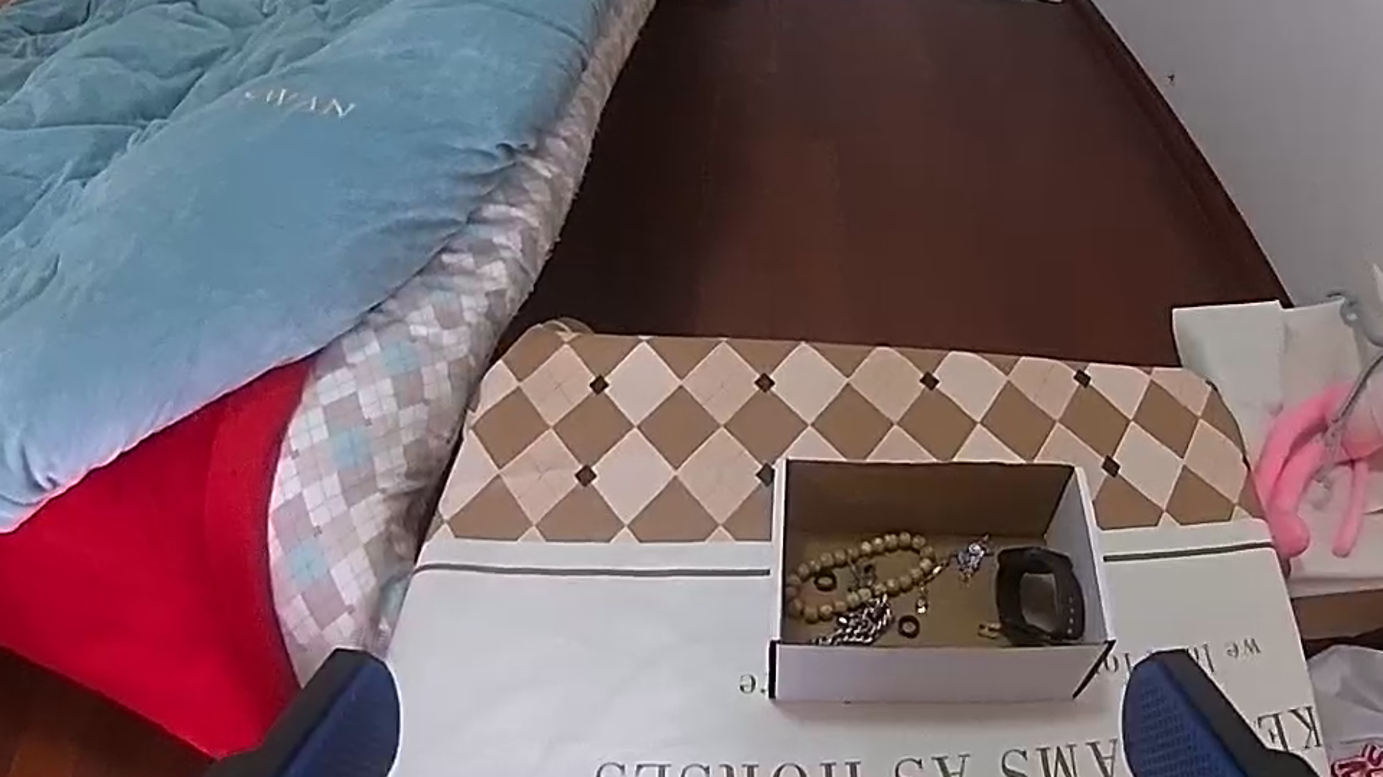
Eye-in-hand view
Input: How far apart, point to point, are the small open cardboard box at [935, 685] and the blue duvet at [217, 170]?
[1] 109.5 cm [2] 59.5 cm [3] 32.3 cm
Output: 2
Input: What distance separates the small open cardboard box at [935, 685] from the camera?
[1] 13.0 cm [2] 45.8 cm [3] 19.8 cm [4] 30.1 cm
Output: 2
Input: Would the small open cardboard box at [935, 685] go between two walls 10 cm apart?
[1] No [2] Yes
Output: 1
